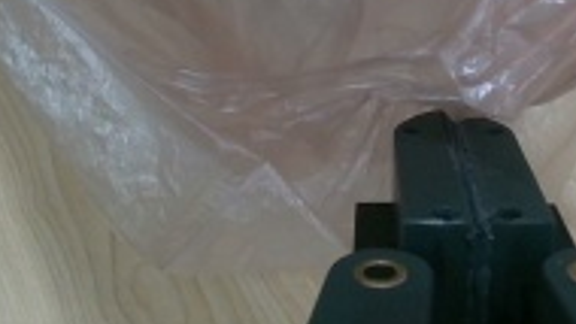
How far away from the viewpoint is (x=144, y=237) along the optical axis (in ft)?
0.67

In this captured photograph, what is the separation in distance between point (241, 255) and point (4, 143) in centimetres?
9.4

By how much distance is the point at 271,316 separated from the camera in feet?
0.64

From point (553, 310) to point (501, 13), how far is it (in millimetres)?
62

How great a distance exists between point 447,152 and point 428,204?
1.5 centimetres

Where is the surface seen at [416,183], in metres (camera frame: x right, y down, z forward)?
(0.018, 0.003, 0.089)

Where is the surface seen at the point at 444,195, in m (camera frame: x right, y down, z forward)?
(0.021, 0.004, 0.085)

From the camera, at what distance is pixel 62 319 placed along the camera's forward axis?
20.3 centimetres

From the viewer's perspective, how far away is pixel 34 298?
0.21 meters

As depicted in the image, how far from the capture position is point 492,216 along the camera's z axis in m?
0.08

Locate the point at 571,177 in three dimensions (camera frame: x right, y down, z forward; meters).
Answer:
(0.092, 0.005, 0.203)

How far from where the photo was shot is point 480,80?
11.7 centimetres

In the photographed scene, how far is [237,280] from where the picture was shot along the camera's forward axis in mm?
201

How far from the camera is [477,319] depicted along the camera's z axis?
0.266 ft

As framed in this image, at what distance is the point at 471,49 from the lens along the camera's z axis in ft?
0.38

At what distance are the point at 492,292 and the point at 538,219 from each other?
0.035 feet
